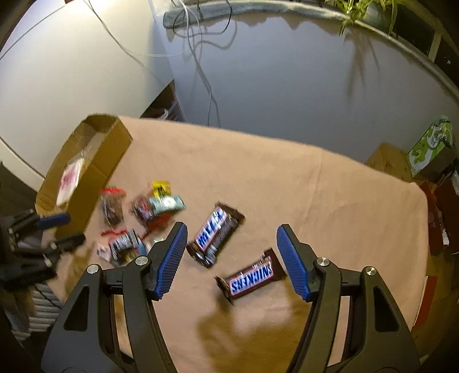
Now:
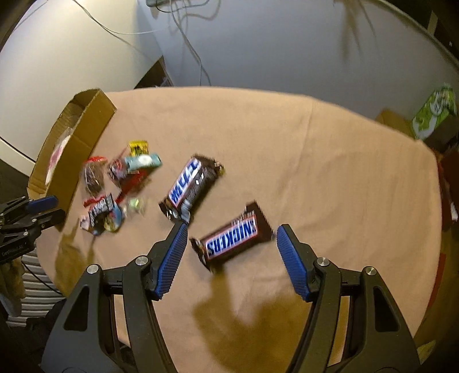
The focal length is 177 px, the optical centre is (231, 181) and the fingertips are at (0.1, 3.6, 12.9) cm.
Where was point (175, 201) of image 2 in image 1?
[202, 245]
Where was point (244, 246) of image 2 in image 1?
[262, 284]
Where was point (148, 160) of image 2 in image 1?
[172, 202]
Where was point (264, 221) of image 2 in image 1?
[278, 265]
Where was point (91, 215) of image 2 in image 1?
[112, 249]
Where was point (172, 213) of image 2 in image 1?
[198, 254]
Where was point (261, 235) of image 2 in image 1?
[275, 276]
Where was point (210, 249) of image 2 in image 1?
[234, 287]
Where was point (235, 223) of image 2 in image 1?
[255, 266]
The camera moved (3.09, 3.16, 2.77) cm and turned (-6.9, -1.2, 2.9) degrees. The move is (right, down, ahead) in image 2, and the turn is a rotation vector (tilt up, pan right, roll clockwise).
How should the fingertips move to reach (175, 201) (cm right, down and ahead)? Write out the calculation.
In image 1: (202, 245)
Lens distortion: small
Without the rotation = (202, 245) rotated by (6.9, 1.2, -2.9) degrees = (209, 223)
Shift in x = 209 − 175 = 34 px
Pixels from centre = 209 − 231 = -22 px
Depth = (focal length × move right − pixels from centre × move ahead) / shift = (177 × 3.09 − (-22) × 2.77) / 34 = (546.93 − (-60.94)) / 34 = 607.87 / 34 = 17.9 cm
Right of the camera ≈ -5.8 cm
Down from the camera ≈ 2.1 cm
From the fingertips = (right, down, depth) − fingertips = (-5.8, 2.1, 17.9) − (0.1, 3.6, 12.9) = (-5.9, -1.5, 5.0) cm
If I closed now, would that point be between the fingertips? no
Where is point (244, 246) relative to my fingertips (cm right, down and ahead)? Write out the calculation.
In image 1: (262, 284)
Lens distortion: too large to triangulate
Depth ≈ 15.0 cm
Right of the camera ≈ 1.2 cm
Down from the camera ≈ 5.8 cm
From the fingertips = (right, down, depth) − fingertips = (1.2, 5.8, 15.0) − (0.1, 3.6, 12.9) = (1.1, 2.2, 2.1) cm
If I closed now, would that point be between the fingertips? no
